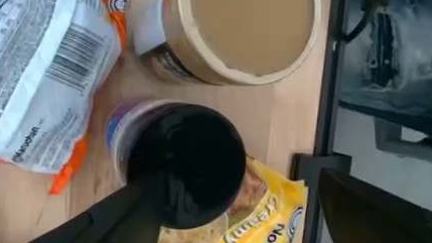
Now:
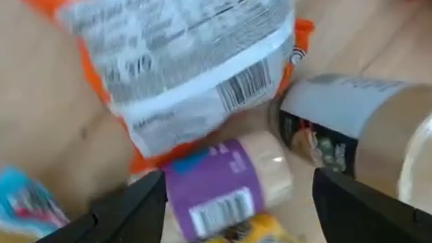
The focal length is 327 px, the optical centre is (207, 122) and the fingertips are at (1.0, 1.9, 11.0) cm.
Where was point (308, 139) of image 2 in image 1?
[159, 66]
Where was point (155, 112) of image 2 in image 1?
[19, 136]
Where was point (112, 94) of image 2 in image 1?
out of view
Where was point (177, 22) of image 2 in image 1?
out of view
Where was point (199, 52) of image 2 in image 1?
[3, 59]
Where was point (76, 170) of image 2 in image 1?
[7, 229]
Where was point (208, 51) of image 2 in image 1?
[12, 52]
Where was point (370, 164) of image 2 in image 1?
[185, 56]
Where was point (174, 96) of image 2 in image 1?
[16, 109]
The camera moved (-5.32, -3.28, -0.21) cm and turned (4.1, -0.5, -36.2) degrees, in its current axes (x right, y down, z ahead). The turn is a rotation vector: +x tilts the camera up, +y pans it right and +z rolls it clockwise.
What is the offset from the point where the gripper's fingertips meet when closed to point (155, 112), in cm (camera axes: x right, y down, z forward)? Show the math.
Match in image 1: (19, 136)
Lens distortion: small
With the camera's turn undone = (19, 136) rotated by (-4.1, 0.5, 36.2) degrees = (44, 46)
Shift in x = 44 - 155 = -111 px
Pixels from centre = 44 - 207 = -163 px
Depth = (focal length * move right - pixels from centre * move ahead) / shift = (327 * (-5.32) - (-163) * (-0.21)) / (-111) = (-1739.64 - 34.23) / (-111) = -1773.87 / (-111) = 16.0 cm
Right of the camera = (x - centre x) * depth / focal length = (155 - 207) * 16.0 / 327 = -2.5 cm
Down from the camera = (y - centre y) * depth / focal length = (112 - 122) * 16.0 / 327 = -0.5 cm
From the fingertips = (right, down, depth) - fingertips = (-2.5, -0.5, 16.0) - (1.0, 1.9, 11.0) = (-3.5, -2.4, 5.0) cm
Between the fingers? no
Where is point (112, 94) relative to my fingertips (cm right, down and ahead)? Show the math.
Match in image 1: out of view, so can't triangulate
Depth by eye ~ 14.7 cm
Right of the camera = (x - centre x) * depth / focal length = (112 - 207) * 14.7 / 327 = -4.3 cm
Down from the camera = (y - centre y) * depth / focal length = (94 - 122) * 14.7 / 327 = -1.3 cm
From the fingertips = (right, down, depth) - fingertips = (-4.3, -1.3, 14.7) - (1.0, 1.9, 11.0) = (-5.3, -3.2, 3.7) cm
Between the fingers? no
